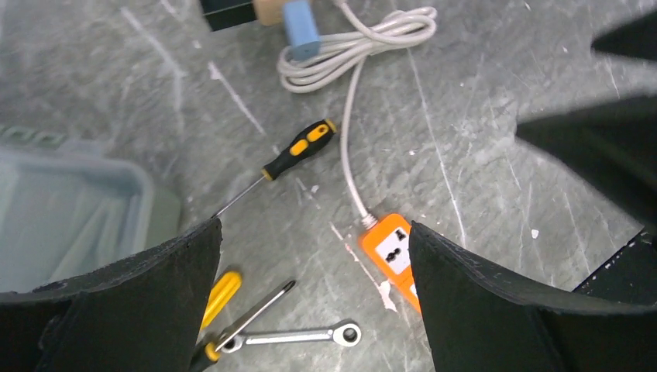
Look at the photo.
(1) If a loop walks image rows from top to bottom, which of the screwdriver near (313, 137) or the orange power strip near (384, 240) does it hit last?
Solution: the orange power strip
(2) Should someone push the orange power strip near (384, 240) leftward, as the camera sees it, to bring it within the gripper's reach?
Solution: yes
